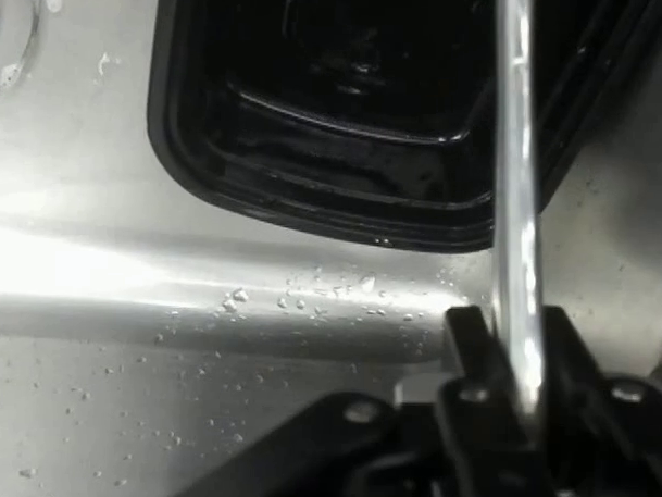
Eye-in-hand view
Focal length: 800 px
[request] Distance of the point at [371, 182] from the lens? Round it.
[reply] 33 cm.
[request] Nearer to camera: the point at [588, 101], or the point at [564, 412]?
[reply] It looks like the point at [564, 412] is nearer.
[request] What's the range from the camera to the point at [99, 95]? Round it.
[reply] Depth: 32 cm.
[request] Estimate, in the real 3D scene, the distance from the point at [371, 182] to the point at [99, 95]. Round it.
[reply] roughly 11 cm
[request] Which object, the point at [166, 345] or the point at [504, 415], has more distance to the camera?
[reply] It would be the point at [166, 345].
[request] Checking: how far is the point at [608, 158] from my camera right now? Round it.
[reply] Its depth is about 30 cm.
